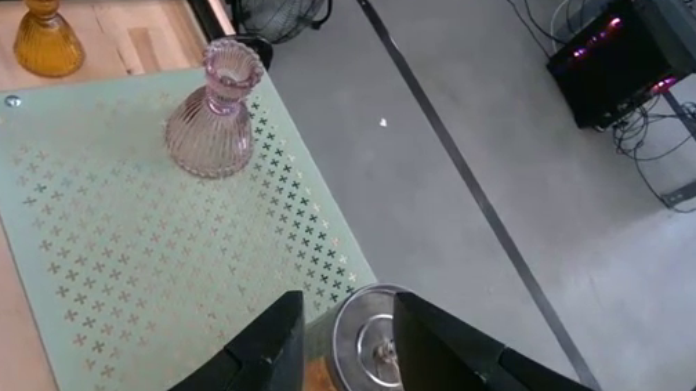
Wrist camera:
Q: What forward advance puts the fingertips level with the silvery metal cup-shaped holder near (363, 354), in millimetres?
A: 104 millimetres
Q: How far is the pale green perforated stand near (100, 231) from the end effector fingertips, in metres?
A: 0.242 metres
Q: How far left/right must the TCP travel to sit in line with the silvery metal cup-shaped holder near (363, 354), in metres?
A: 0.016 metres right
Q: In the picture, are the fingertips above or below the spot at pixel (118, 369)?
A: above
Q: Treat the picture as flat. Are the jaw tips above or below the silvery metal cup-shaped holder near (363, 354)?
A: above
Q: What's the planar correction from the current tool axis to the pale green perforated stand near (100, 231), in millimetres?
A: 153 millimetres left; 48 millimetres down
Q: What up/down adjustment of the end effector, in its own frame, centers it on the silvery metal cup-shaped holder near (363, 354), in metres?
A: 0.090 metres down
